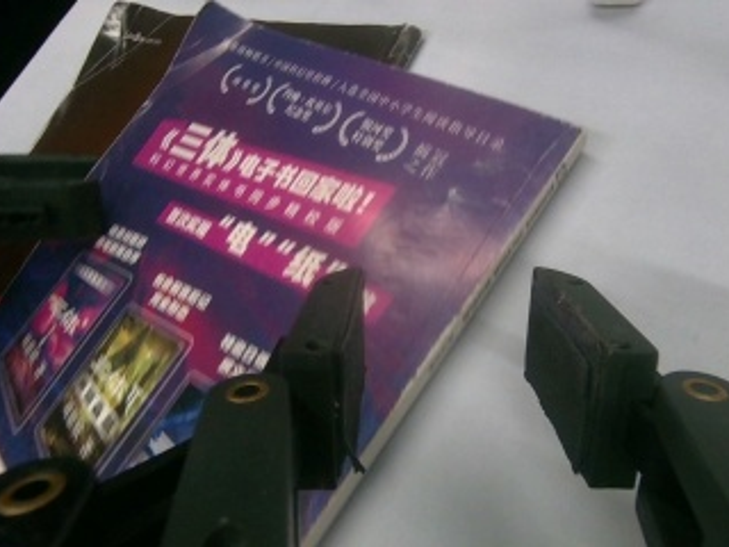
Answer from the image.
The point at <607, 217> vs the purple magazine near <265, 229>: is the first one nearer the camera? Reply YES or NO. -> YES.
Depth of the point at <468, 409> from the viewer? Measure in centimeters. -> The depth is 13.1 cm.
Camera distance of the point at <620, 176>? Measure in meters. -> About 0.134 m from the camera.
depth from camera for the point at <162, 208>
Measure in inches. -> About 7.9 in.
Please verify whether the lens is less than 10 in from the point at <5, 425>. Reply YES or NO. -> YES.
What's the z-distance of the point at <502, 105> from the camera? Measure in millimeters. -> Looks like 151 mm.
